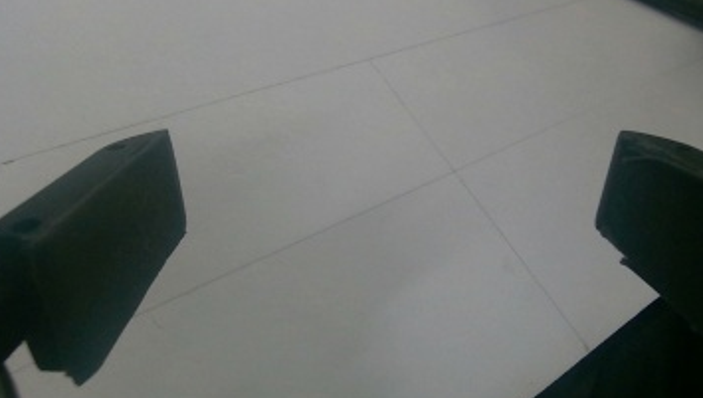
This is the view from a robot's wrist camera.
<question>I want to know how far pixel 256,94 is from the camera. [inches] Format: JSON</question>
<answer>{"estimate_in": 9.3}</answer>
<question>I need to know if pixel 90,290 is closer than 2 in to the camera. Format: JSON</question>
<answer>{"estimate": false}</answer>
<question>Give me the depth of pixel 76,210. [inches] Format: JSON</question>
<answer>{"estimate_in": 2.4}</answer>
